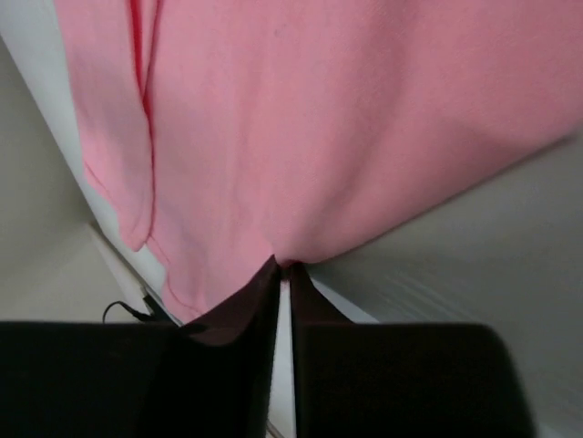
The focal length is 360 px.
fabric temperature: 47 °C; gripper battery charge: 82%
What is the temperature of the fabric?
The fabric's temperature is 47 °C.
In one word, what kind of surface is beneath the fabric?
Table
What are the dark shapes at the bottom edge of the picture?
They are the two black fingers of the gripper.
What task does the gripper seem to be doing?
Handling or folding cloth
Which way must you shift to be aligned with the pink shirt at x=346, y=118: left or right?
right
